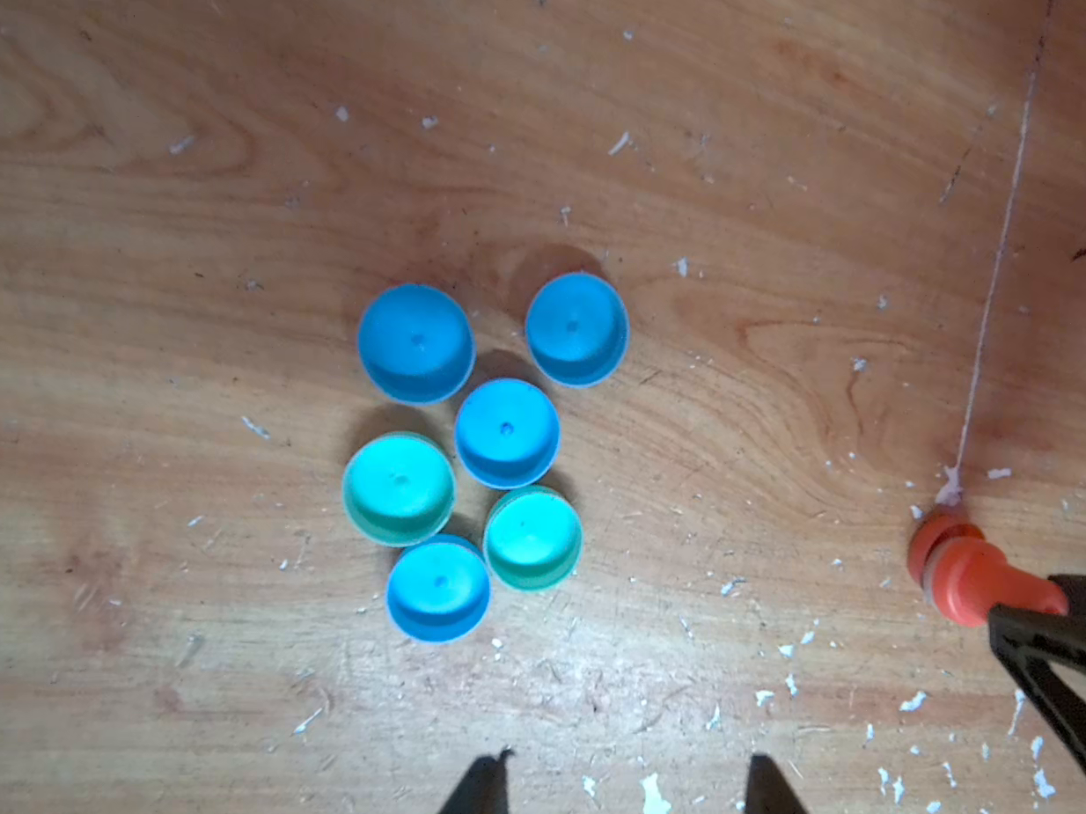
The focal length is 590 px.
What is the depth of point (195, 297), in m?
0.132
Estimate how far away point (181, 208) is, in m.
0.128
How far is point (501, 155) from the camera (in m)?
0.143
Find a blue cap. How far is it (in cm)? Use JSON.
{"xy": [412, 333], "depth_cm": 14.2}
